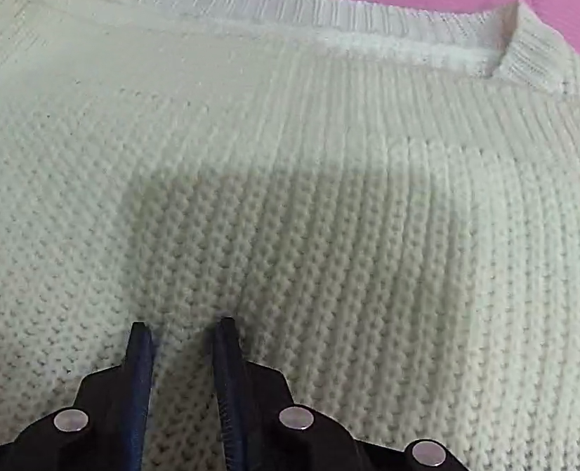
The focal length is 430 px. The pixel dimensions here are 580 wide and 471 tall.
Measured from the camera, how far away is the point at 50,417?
6.6 cm

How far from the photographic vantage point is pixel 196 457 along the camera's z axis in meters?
0.096

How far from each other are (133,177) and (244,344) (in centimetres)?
5.8

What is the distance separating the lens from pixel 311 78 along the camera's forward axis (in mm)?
147

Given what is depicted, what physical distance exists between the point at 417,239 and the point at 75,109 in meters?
0.117

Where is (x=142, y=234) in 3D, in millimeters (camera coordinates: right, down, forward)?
(-41, 0, 115)

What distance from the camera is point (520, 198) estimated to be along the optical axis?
4.79 inches

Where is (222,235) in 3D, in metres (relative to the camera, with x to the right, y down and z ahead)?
(-0.018, 0.000, 0.115)

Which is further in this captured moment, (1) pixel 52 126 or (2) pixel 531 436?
(1) pixel 52 126

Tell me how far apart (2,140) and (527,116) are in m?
0.191

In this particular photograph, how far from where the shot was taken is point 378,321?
0.354 ft

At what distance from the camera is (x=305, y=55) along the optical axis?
0.156 m

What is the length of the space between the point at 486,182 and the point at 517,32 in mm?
86

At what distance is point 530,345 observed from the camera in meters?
0.105

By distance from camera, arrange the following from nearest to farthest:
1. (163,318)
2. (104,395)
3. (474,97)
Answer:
1. (104,395)
2. (163,318)
3. (474,97)

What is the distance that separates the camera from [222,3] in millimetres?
171

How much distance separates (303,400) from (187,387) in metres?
0.029

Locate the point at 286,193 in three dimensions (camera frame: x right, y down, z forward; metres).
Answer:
(-0.001, -0.012, 0.120)

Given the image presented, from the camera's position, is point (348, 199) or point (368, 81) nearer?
point (348, 199)

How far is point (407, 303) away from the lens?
4.31 inches

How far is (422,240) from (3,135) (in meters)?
0.140

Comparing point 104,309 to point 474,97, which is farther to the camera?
point 474,97

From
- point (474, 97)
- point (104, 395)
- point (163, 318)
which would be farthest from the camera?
point (474, 97)
